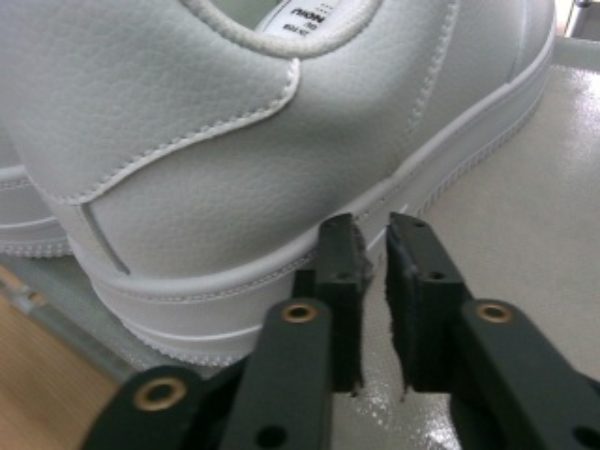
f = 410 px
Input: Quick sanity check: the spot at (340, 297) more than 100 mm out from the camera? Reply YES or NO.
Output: NO.
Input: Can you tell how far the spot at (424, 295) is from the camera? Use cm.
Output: That's 7.2 cm.
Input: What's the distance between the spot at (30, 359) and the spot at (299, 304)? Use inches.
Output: Around 14.7 in, point to point.
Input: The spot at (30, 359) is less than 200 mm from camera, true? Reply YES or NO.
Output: NO.
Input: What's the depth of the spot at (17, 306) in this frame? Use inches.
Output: Maybe 15.4 in.
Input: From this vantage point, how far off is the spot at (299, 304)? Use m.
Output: 0.071 m or so.
